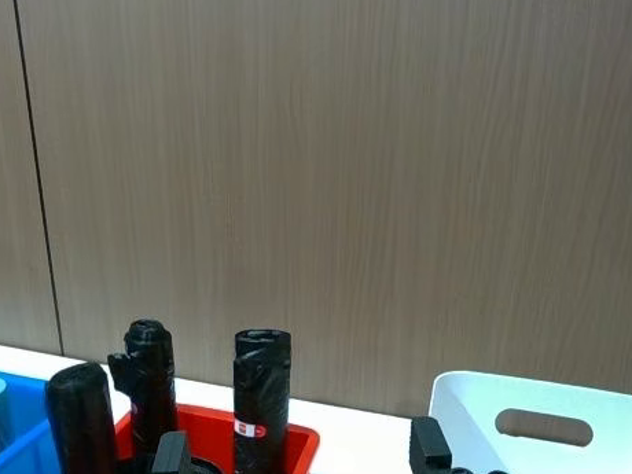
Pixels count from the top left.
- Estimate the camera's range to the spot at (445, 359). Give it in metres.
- 0.580 m
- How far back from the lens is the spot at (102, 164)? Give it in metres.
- 0.627 m
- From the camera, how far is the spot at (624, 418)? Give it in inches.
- 17.7 in
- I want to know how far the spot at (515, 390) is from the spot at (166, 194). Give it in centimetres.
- 41.6 cm
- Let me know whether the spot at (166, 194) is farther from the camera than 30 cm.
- yep
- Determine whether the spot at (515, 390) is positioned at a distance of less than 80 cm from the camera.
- yep
